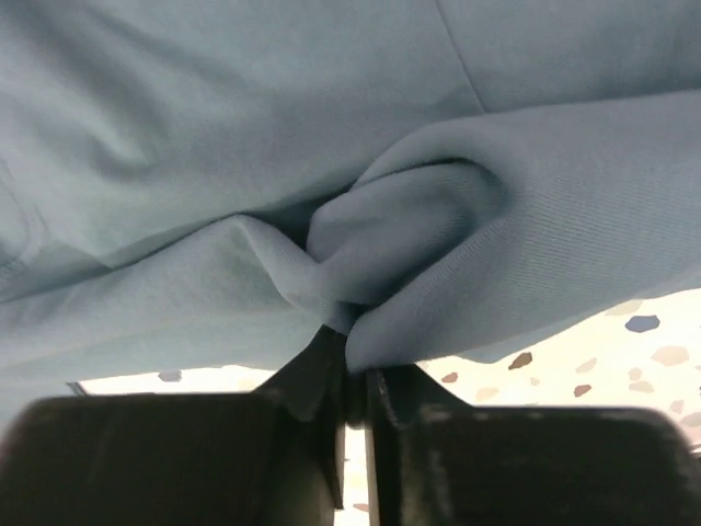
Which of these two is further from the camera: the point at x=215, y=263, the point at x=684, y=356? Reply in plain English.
Seen from the camera, of the point at x=215, y=263 and the point at x=684, y=356 the further one is the point at x=684, y=356.
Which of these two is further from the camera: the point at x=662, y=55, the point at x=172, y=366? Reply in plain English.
Seen from the camera, of the point at x=662, y=55 and the point at x=172, y=366 the further one is the point at x=172, y=366.
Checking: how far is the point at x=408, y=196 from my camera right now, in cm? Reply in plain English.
Measured from the camera, the point at x=408, y=196 is 12.8 cm away.
